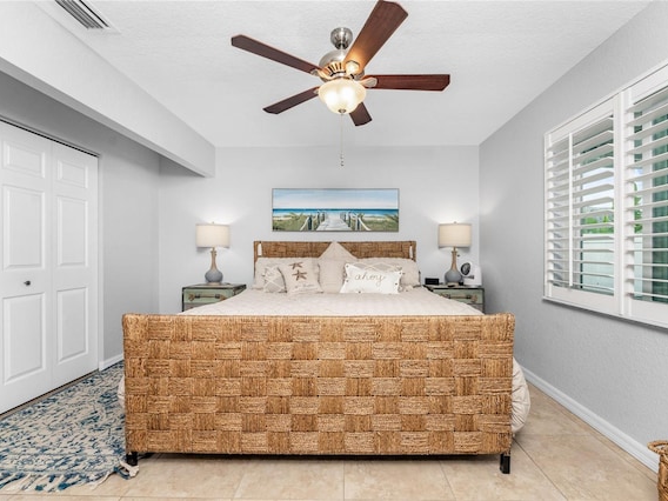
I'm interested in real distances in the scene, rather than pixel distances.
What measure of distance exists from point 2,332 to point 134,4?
95.8 inches

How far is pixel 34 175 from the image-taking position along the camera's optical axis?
290 cm

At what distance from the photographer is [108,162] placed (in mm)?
3729

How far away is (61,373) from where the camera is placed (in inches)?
124

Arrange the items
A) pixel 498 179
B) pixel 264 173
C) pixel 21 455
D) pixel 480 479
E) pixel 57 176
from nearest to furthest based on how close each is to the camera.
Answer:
1. pixel 480 479
2. pixel 21 455
3. pixel 57 176
4. pixel 498 179
5. pixel 264 173

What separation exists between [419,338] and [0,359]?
2945mm

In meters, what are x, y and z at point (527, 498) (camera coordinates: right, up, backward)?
(0.92, -1.18, -1.64)

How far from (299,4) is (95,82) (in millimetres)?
1542

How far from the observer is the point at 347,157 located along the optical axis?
4.45 metres

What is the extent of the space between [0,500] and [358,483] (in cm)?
171

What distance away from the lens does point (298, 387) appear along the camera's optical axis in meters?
1.83

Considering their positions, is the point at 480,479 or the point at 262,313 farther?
the point at 262,313

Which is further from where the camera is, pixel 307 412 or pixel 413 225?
pixel 413 225

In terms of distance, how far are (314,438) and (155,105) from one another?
10.0 ft

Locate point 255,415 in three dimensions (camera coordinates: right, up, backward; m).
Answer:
(-0.40, -0.86, -1.84)

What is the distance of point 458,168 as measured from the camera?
4.41 m

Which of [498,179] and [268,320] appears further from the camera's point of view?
[498,179]

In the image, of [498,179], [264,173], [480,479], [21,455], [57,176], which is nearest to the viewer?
[480,479]

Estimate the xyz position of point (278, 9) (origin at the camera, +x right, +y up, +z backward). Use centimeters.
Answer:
(-31, 133, -196)

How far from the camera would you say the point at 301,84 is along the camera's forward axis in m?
2.79

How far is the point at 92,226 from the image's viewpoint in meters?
3.56

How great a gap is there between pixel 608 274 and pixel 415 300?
1317 millimetres

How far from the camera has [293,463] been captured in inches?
76.3
